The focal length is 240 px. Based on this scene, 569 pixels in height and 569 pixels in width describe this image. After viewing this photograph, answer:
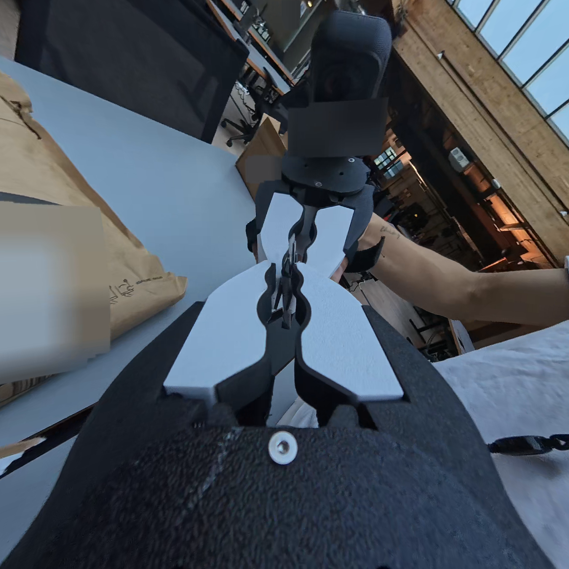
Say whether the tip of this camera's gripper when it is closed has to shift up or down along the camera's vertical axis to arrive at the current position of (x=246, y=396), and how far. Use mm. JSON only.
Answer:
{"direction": "down", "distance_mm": 43}

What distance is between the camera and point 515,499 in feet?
0.524

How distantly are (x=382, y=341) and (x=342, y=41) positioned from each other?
159mm

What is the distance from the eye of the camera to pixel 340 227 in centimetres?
17.5

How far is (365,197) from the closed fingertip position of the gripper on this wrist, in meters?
0.099

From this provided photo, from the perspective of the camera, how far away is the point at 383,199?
3339 mm

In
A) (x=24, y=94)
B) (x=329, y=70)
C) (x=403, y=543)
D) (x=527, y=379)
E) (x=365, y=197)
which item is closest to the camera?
(x=403, y=543)

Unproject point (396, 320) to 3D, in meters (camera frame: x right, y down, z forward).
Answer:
(1.982, 0.643, 4.230)

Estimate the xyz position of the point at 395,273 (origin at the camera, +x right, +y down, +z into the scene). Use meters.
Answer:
(0.157, -0.015, 0.339)

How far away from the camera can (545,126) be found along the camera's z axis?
497.6cm

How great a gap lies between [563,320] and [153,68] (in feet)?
3.070

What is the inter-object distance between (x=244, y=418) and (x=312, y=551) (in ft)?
1.261

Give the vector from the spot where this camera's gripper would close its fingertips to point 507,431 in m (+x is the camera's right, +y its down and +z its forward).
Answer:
(0.189, 0.135, 0.059)

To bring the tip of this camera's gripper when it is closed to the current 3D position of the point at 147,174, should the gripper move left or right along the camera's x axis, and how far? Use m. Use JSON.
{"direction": "left", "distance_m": 0.286}

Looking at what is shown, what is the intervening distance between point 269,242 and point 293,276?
5.4 cm

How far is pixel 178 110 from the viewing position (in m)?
0.690

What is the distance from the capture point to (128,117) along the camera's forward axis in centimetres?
54.7

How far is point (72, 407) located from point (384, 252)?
0.402 metres

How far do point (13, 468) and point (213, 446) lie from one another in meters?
0.295

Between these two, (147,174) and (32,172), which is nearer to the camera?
(32,172)

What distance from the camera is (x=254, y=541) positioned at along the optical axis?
0.038 m

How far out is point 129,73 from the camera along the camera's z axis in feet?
1.868

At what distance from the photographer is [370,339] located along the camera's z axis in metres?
0.079

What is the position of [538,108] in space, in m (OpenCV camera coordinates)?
(5.303, -3.691, 4.993)

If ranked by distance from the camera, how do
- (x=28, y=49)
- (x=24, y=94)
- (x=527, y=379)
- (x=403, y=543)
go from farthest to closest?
(x=28, y=49) > (x=24, y=94) > (x=527, y=379) > (x=403, y=543)

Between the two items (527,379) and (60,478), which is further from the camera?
(527,379)
